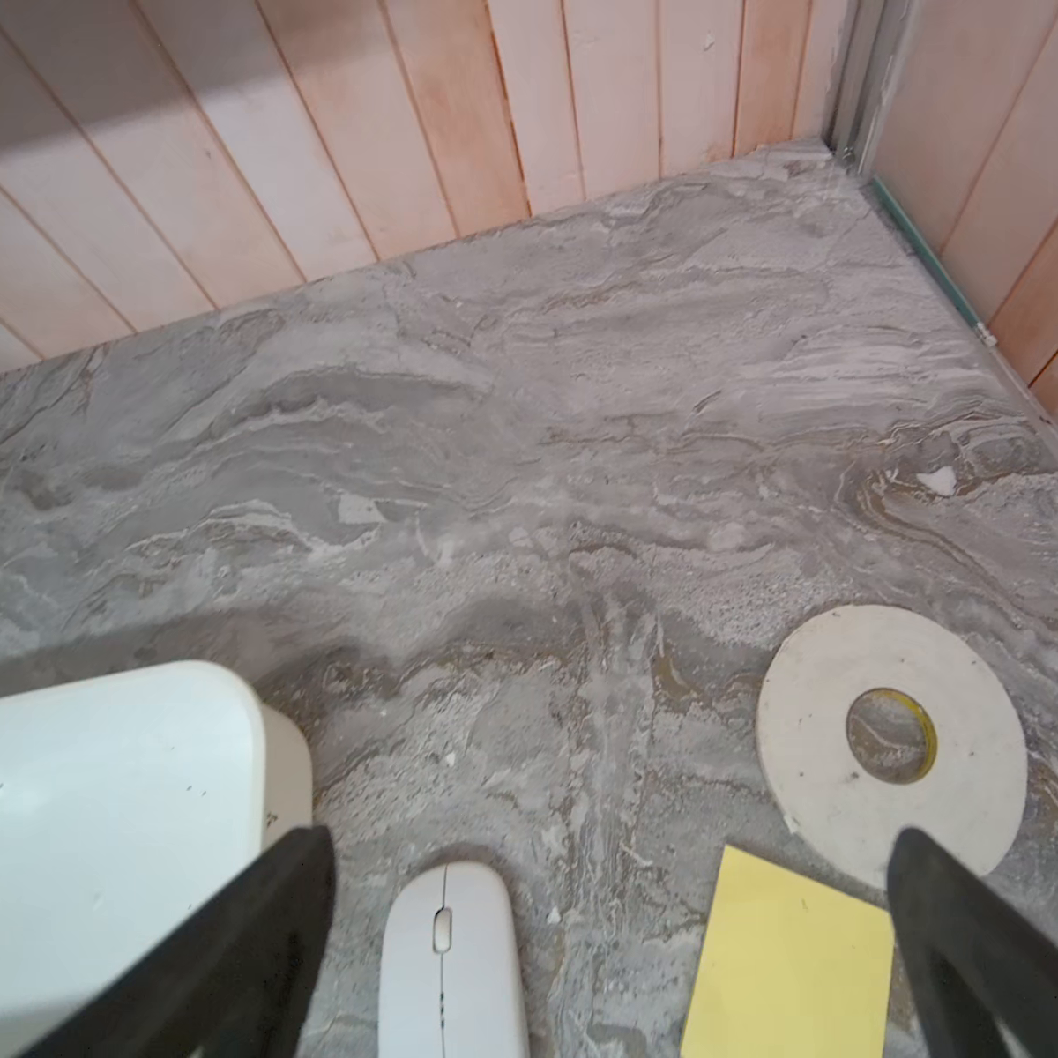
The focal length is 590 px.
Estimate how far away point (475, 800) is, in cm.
30.3
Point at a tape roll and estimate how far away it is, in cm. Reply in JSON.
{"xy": [852, 651], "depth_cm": 30.6}
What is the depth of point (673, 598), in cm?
33.9
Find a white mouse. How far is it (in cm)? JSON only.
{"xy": [452, 1004], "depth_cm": 24.3}
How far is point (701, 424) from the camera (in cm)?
39.0
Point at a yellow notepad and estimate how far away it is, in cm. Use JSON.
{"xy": [793, 972], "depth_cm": 25.2}
